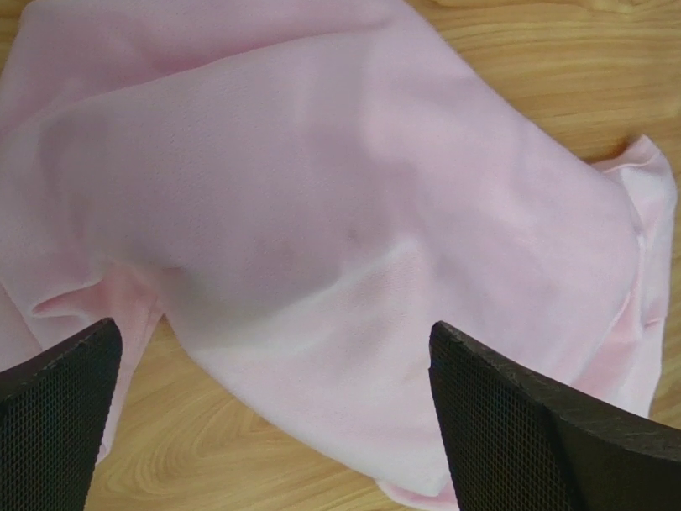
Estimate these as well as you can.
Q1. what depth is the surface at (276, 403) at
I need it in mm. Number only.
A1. 212

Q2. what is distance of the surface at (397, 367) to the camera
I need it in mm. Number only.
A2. 224

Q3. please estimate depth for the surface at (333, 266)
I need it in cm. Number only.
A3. 17.5

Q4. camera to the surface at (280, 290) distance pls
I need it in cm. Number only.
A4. 16.7

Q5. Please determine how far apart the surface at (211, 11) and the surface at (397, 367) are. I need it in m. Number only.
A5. 0.148

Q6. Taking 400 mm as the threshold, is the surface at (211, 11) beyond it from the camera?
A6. no

